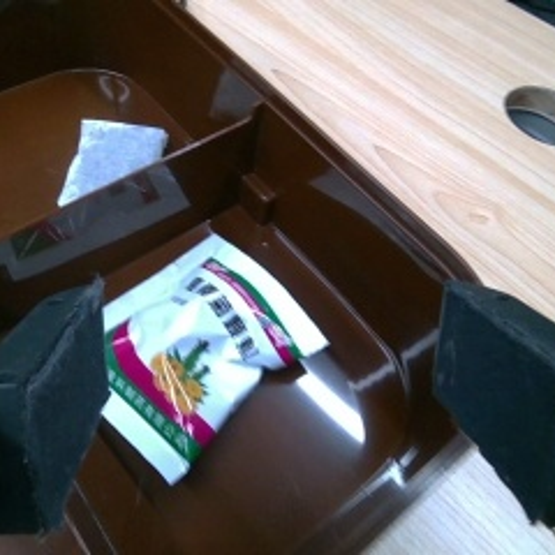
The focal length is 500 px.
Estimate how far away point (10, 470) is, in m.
0.066
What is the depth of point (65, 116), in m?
0.249
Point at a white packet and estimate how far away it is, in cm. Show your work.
Position in the image: (209, 324)
Opposite edges: (109, 422), (270, 276)
Apparent span = √((270 − 109)² + (422 − 276)²) = 217 px
Physical span ≈ 7.7 cm
Depth = focal length × physical span ÷ apparent span = 500 × 7.7 ÷ 217 = 17.7 cm
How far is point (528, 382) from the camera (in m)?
0.073
